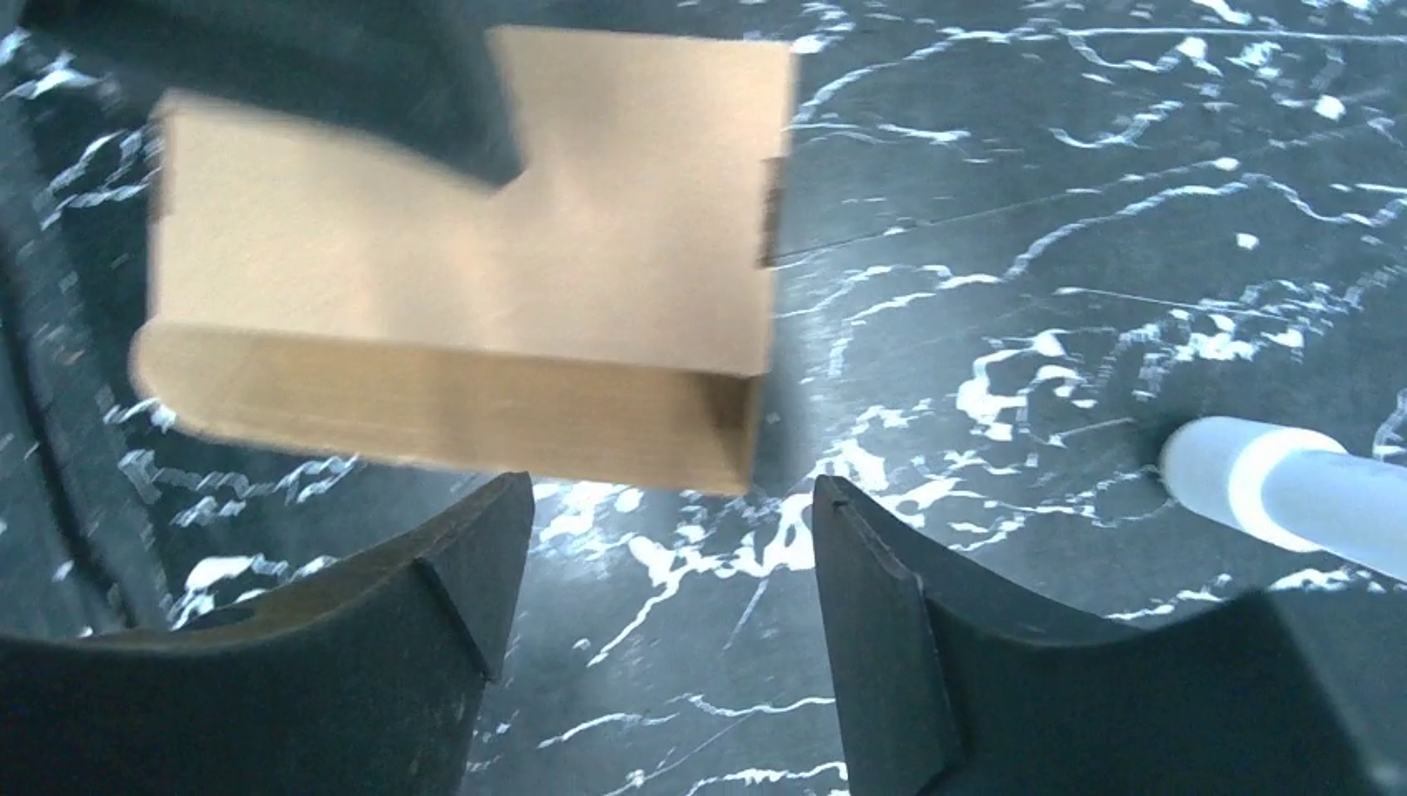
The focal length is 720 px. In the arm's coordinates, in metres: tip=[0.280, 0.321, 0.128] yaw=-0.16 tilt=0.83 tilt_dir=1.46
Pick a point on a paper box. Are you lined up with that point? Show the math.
Paper box: at (407, 315)
Going straight down, the gripper lands at: (689, 448)
Error right in the picture ≈ -0.079 m
Error up in the picture ≈ 0.041 m
Picture right, in the arm's axes = (cos(yaw), sin(yaw)) = (cos(-0.16), sin(-0.16)) = (0.987, -0.159)
Picture up, in the arm's axes = (-sin(yaw), cos(yaw)) = (0.159, 0.987)
Move = error right · picture right + error up · picture up = -0.079 · (0.987, -0.159) + 0.041 · (0.159, 0.987) = (-0.071, 0.053) m
New position = tip + move = (0.280, 0.321) + (-0.071, 0.053) = (0.209, 0.374) m
Distance to move = √((-0.071)² + 0.053²) = 0.089 m
Lined up (within 0.02 m)? 0.089 ≥ 0.02, so no
